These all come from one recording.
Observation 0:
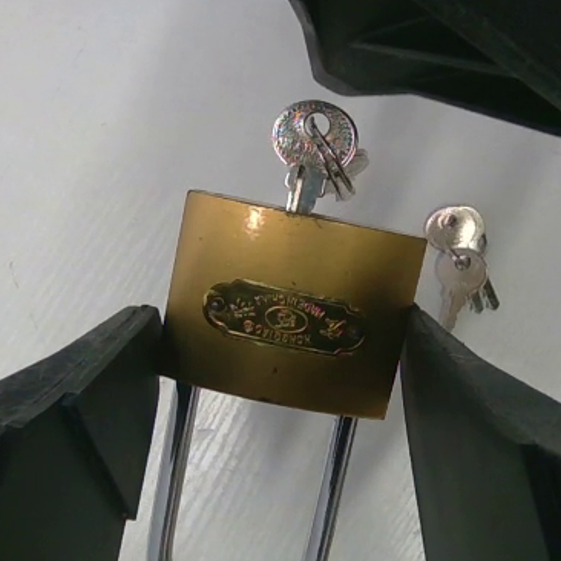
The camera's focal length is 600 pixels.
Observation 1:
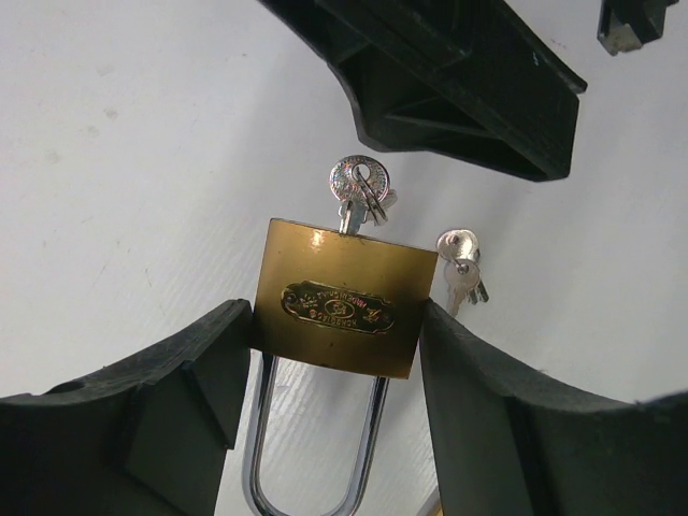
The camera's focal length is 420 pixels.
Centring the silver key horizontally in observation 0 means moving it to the left.
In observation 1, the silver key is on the right.
